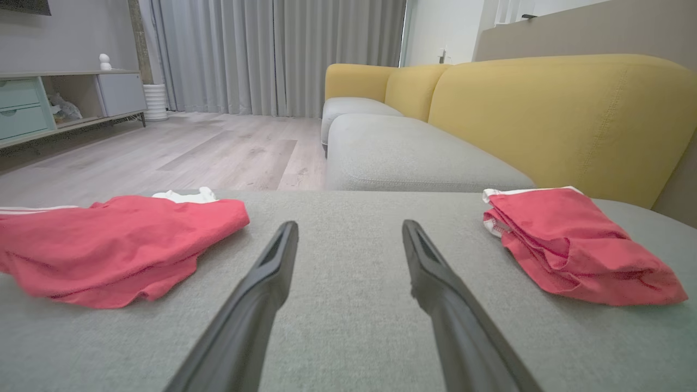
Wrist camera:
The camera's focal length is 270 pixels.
Checking: how far is pixel (128, 82) from my camera right now (m)?
=> 2.16m
Checking: how far is pixel (527, 35) from my camera right now (m)?
=> 1.24m
Checking: how far is pixel (247, 24) from my camera right now (m)?
=> 3.06m
Checking: how far is pixel (322, 179) from my camera right now (m)?
=> 1.54m
Checking: how far is pixel (370, 102) from my camera right now (m)?
=> 2.35m
Checking: how far is pixel (469, 307) from my camera right now (m)?
=> 0.07m
What's the depth to pixel (151, 247) (m)?
=> 0.24m
